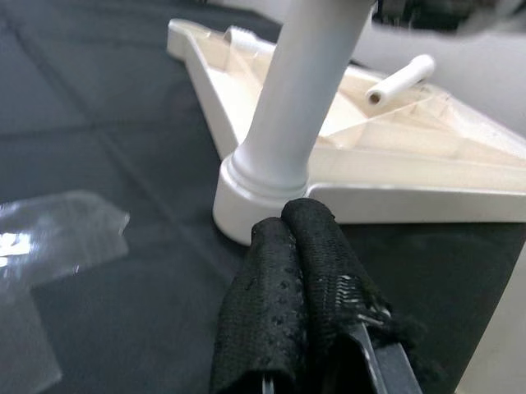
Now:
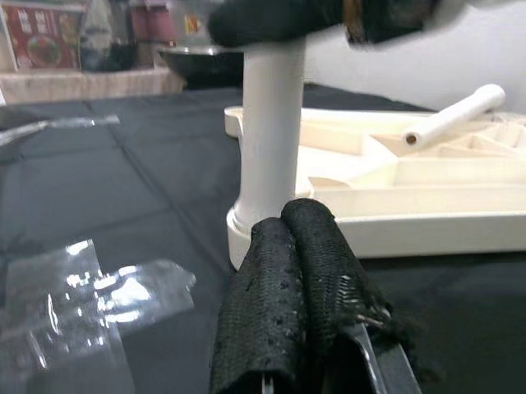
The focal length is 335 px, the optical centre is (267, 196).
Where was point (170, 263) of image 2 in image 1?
[95, 199]
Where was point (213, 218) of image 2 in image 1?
[151, 148]
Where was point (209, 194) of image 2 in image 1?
[142, 117]
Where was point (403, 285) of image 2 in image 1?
[351, 244]
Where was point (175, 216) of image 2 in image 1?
[99, 138]
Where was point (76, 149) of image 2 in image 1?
out of view
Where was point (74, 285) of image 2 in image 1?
out of view
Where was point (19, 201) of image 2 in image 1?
out of view
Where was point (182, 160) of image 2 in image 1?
[104, 69]
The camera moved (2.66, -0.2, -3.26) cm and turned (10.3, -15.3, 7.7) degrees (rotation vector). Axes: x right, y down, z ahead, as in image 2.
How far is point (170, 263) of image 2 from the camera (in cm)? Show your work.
Same point in image 1: (95, 199)
Lens distortion: small
Without the rotation = (95, 199) rotated by (-10.3, 15.3, -7.7) degrees = (200, 273)
Parallax in x = 200 − 170 = 30 px
Pixels from centre = 200 − 267 = -67 px
Depth = (focal length × move right − pixels from centre × move ahead) ÷ parallax = (335 × 2.66 − (-67) × (-3.26)) ÷ 30 = (891.1 − 218.42) ÷ 30 = 672.68 ÷ 30 = 22.4 cm
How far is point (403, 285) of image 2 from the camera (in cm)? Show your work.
Same point in image 1: (351, 244)
Lens distortion: small
Without the rotation = (351, 244) rotated by (-10.3, 15.3, -7.7) degrees = (473, 297)
Parallax in x = 473 − 403 = 70 px
Pixels from centre = 473 − 267 = 206 px
Depth = (focal length × move right − pixels from centre × move ahead) ÷ parallax = (335 × 2.66 − 206 × (-3.26)) ÷ 70 = (891.1 − (-671.56)) ÷ 70 = 1562.66 ÷ 70 = 22.3 cm
